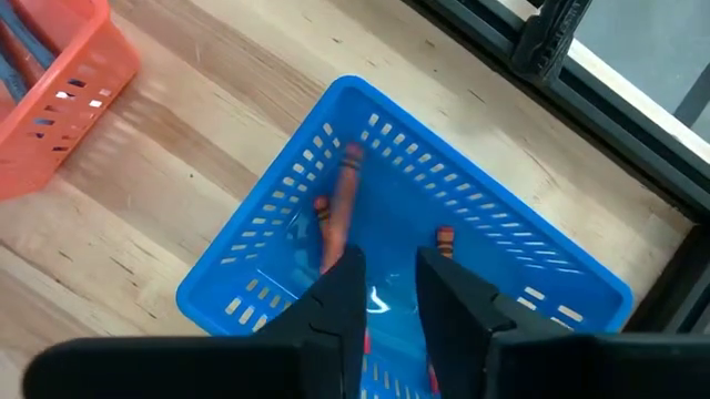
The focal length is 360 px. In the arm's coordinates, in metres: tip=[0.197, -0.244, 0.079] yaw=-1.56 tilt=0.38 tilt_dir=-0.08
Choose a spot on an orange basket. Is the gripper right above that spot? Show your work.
Orange basket: pixel (46, 125)
Going straight down, the gripper lands at: (375, 236)
Offset right in the picture ≈ -0.140 m
Offset up in the picture ≈ 0.049 m
Picture right, in the arm's axes = (cos(yaw), sin(yaw)) = (cos(-1.56), sin(-1.56)) = (0.011, -1.000)
Picture up, in the arm's axes = (-sin(yaw), cos(yaw)) = (1.000, 0.011)
Move = offset right × picture right + offset up × picture up = -0.140 × (0.011, -1.000) + 0.049 × (1.000, 0.011) = (0.047, 0.141) m
Target = tip + move = (0.197, -0.244) + (0.047, 0.141) = (0.244, -0.103) m
Distance to move = √(0.047² + 0.141²) = 0.149 m
Lined up (within 0.02 m)? 0.149 ≥ 0.02, so no
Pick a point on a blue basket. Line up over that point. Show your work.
Blue basket: pixel (425, 192)
Going straight down, the gripper lands at: (375, 236)
Offset right in the picture ≈ 0.026 m
Offset up in the picture ≈ 0.024 m
Picture right, in the arm's axes = (cos(yaw), sin(yaw)) = (cos(-1.56), sin(-1.56)) = (0.011, -1.000)
Picture up, in the arm's axes = (-sin(yaw), cos(yaw)) = (1.000, 0.011)
Move = offset right × picture right + offset up × picture up = 0.026 × (0.011, -1.000) + 0.024 × (1.000, 0.011) = (0.024, -0.026) m
Target = tip + move = (0.197, -0.244) + (0.024, -0.026) = (0.221, -0.270) m
Distance to move = √(0.024² + (-0.026)²) = 0.035 m
Already lined up (within 0.02 m)? 0.035 ≥ 0.02, so no
